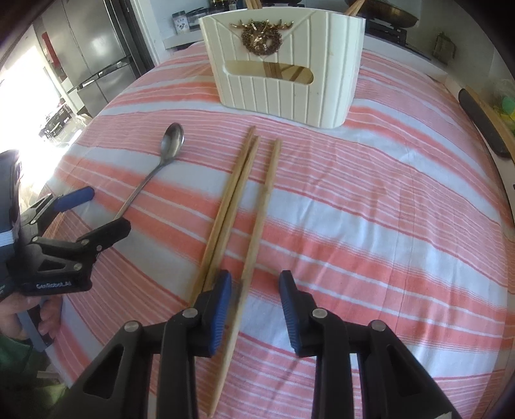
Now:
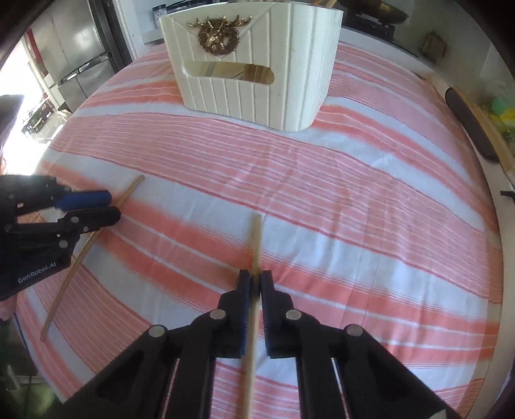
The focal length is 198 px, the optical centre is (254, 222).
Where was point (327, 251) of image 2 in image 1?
[368, 234]
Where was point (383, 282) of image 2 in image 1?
[418, 263]
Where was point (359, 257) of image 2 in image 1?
[395, 240]
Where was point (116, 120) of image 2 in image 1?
[149, 116]
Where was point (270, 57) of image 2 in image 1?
[310, 59]
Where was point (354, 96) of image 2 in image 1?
[378, 99]
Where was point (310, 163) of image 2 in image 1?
[347, 156]
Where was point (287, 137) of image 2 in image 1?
[324, 133]
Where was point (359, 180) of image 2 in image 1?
[390, 172]
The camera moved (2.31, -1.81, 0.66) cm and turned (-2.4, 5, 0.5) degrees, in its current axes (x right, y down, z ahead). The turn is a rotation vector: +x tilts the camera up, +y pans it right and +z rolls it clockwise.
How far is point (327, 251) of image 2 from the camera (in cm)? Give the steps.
In image 1: (368, 234)
Lens distortion: too large to triangulate
Estimated depth ≈ 13.1 cm
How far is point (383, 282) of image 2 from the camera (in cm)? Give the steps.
In image 1: (418, 263)
Lens distortion: too large to triangulate
Estimated depth ≈ 11.8 cm
